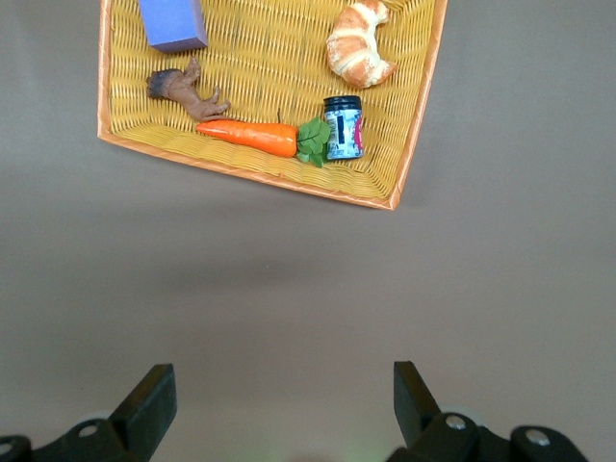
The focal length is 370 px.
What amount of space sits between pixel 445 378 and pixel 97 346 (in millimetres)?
542

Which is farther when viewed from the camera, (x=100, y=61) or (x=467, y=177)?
(x=467, y=177)

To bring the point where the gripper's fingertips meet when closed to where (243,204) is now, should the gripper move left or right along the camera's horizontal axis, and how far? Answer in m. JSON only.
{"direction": "left", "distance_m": 0.084}

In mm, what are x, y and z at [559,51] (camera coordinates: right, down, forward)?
(319, -232, 472)

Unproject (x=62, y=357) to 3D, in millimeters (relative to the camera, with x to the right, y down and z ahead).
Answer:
(-394, 198, 585)

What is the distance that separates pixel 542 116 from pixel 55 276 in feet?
2.396

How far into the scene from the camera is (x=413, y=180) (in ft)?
1.685

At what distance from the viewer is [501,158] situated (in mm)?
503

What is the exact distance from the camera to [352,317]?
1.815ft

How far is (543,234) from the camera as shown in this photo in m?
0.520

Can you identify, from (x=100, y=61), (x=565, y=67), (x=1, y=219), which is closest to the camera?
(x=100, y=61)

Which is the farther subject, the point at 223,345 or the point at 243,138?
the point at 223,345

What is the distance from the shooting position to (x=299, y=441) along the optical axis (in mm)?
600

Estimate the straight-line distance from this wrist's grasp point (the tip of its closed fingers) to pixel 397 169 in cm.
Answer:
35.7

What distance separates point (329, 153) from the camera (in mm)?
477

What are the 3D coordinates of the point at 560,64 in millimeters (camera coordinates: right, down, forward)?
(322, -217, 475)

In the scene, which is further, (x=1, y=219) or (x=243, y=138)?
(x=1, y=219)

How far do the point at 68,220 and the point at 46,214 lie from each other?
0.112 ft

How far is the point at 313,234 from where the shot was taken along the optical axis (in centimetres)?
53.1

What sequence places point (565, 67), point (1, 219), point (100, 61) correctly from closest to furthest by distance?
point (100, 61)
point (565, 67)
point (1, 219)

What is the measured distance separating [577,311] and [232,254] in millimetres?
512

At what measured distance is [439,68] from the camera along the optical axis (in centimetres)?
48.4

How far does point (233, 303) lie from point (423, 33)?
1.441 feet

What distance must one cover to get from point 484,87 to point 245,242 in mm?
385

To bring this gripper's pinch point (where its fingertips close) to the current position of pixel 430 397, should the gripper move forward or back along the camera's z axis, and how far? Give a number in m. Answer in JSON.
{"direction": "back", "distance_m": 0.044}

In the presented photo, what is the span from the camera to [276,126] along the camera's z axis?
0.489m

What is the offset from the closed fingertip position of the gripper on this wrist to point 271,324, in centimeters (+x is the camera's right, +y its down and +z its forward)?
(-4.7, 7.9, 39.6)
